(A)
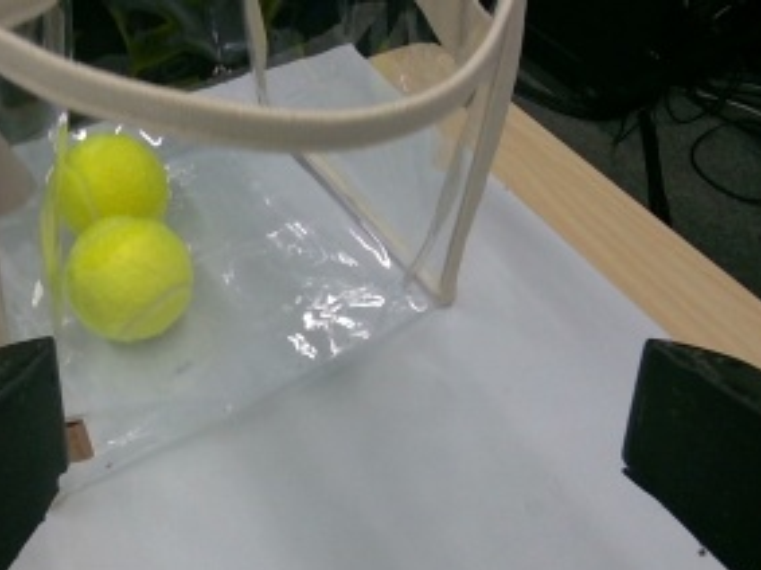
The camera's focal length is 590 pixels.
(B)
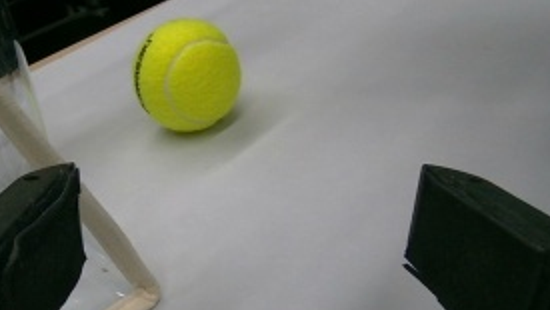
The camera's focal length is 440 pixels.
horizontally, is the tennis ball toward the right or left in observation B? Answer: left
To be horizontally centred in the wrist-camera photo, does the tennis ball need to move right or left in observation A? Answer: right
